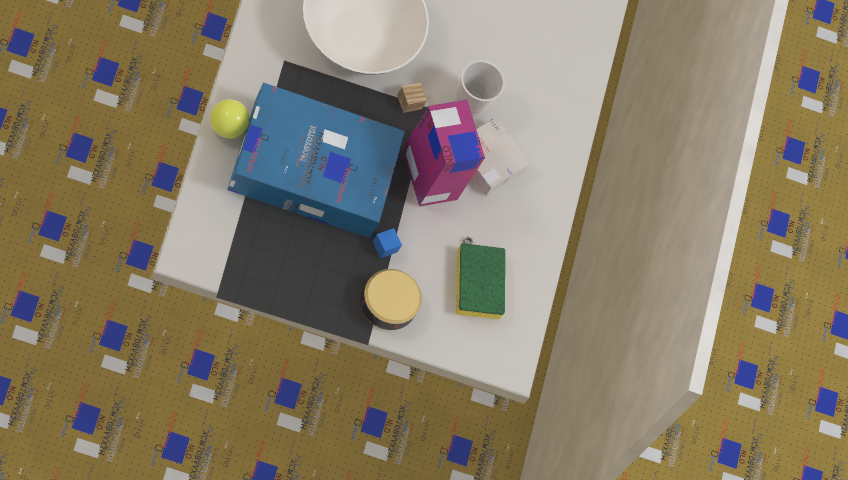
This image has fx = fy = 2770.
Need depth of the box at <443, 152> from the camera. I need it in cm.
approximately 396 cm
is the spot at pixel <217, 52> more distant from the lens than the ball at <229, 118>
yes
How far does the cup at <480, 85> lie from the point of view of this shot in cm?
approximately 417 cm
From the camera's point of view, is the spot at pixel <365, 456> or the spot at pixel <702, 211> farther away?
the spot at pixel <365, 456>
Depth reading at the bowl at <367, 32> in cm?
approximately 418 cm
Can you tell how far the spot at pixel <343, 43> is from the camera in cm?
approximately 416 cm
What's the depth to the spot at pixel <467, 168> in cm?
approximately 399 cm
